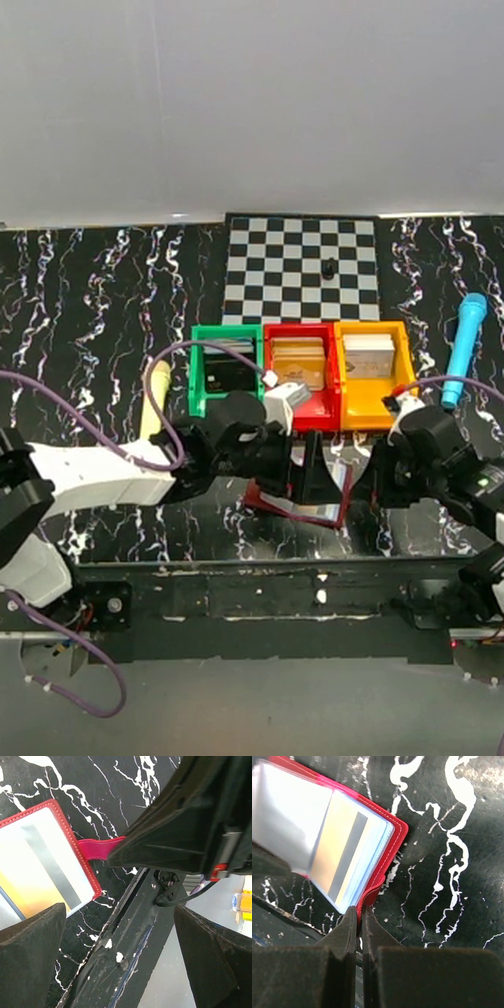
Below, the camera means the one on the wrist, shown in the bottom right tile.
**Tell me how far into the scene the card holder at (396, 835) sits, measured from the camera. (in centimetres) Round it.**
Approx. 16 cm

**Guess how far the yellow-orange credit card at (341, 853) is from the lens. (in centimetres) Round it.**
Approx. 18 cm

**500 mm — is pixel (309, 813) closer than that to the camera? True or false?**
True

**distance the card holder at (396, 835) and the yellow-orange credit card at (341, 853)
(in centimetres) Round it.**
Approx. 5 cm

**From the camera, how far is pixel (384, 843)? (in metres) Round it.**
Approx. 0.16 m

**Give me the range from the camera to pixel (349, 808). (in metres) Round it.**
Approx. 0.17 m

